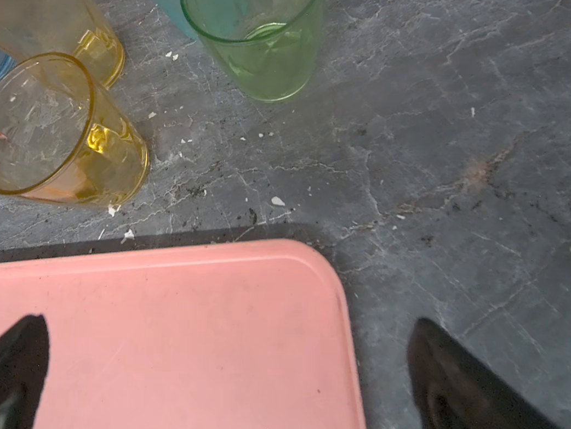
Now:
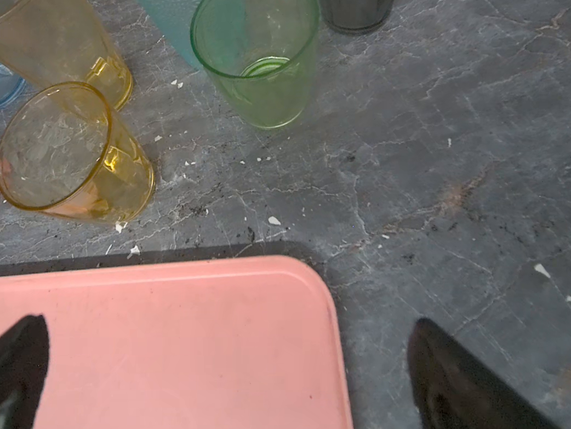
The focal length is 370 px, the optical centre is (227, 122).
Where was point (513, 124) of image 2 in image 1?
[546, 89]
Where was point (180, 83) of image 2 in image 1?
[174, 55]
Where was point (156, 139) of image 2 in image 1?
[150, 116]
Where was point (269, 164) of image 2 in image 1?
[272, 140]
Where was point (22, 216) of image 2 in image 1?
[10, 200]
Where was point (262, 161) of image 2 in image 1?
[264, 136]
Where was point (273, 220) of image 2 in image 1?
[277, 200]
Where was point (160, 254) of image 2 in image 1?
[155, 238]
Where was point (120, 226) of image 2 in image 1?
[113, 210]
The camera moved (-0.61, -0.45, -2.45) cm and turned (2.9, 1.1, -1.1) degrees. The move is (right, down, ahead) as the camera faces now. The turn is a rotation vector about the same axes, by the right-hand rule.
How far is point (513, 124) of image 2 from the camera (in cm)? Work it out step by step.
Match in image 1: (546, 89)
Lens distortion: small
Without the rotation = (546, 89) rotated by (-2.9, -1.1, 1.1) degrees = (533, 114)
Disparity in x = 533 - 513 = 20 px
Pixels from centre = 533 - 227 = 306 px
Depth = (focal length * move right - pixels from centre * move ahead) / disparity = (370 * (-0.61) - 306 * (-2.45)) / 20 = (-225.7 - (-749.7)) / 20 = 524 / 20 = 26.2 cm
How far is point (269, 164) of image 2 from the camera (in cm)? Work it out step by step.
Match in image 1: (272, 140)
Lens distortion: small
Without the rotation = (272, 140) rotated by (-2.9, -1.1, 1.1) degrees = (264, 160)
Disparity in x = 264 - 269 = -5 px, too small to triangulate
Depth: about 28.9 cm
